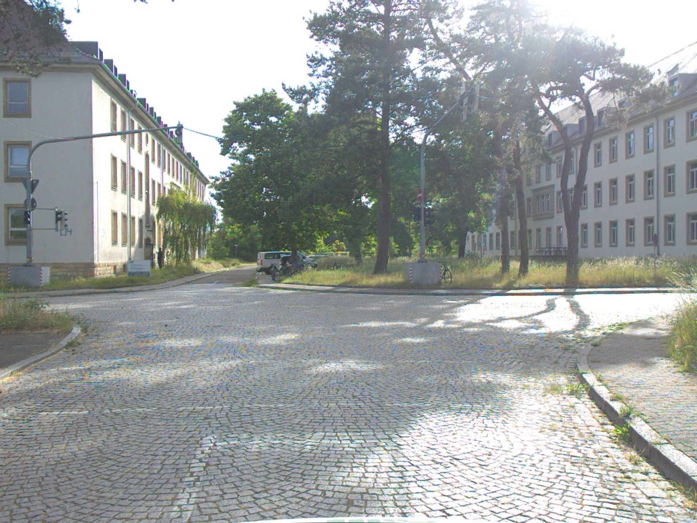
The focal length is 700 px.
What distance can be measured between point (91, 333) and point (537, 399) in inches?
385

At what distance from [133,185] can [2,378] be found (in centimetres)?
4540

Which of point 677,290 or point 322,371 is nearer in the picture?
point 322,371

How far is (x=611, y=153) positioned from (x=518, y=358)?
2231 inches

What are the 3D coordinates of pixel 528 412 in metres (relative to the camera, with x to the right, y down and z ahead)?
(1.79, 1.44, 7.03)

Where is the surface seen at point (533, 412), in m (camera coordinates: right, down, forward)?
(1.85, 1.45, 7.08)

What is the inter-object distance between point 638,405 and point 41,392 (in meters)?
6.51

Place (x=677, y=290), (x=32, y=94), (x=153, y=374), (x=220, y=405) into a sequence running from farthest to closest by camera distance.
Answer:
(x=32, y=94)
(x=677, y=290)
(x=153, y=374)
(x=220, y=405)

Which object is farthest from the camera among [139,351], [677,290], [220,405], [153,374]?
[139,351]

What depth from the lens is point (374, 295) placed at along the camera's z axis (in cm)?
2591

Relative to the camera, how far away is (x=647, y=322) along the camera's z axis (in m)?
15.5

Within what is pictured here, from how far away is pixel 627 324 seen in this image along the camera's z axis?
15152mm

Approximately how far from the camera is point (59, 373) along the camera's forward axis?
944 centimetres

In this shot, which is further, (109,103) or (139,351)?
(109,103)

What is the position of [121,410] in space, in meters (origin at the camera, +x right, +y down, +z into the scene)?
(-2.27, 1.42, 7.01)

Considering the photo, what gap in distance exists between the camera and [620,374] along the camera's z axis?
28.4 feet

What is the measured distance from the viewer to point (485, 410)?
7012 millimetres

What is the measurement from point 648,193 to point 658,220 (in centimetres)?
304

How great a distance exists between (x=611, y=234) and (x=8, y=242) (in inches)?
1900

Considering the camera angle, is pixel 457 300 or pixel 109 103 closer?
pixel 457 300

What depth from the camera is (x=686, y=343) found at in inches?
389

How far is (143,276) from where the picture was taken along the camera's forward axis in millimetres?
39271

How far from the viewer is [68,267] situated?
133 ft
